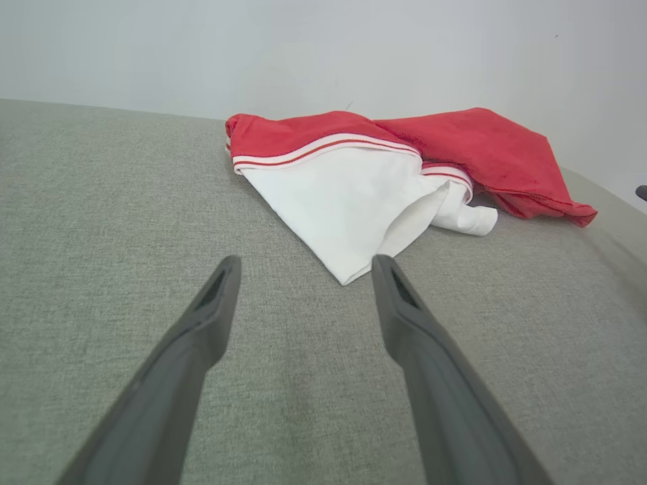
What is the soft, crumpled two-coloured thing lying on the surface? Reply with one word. Cloth
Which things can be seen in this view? A red and white cloth item, a grey surface, a pale wall, two dark gripper fingers and a small part of something dark at the right edge.
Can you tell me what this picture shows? A gripper with two dark fingers reaches over a grey fabric-like surface where a crumpled red and white piece of cloth lies in front of a pale wall.
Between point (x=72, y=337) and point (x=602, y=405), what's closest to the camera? point (x=72, y=337)
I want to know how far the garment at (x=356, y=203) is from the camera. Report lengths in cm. 24.3
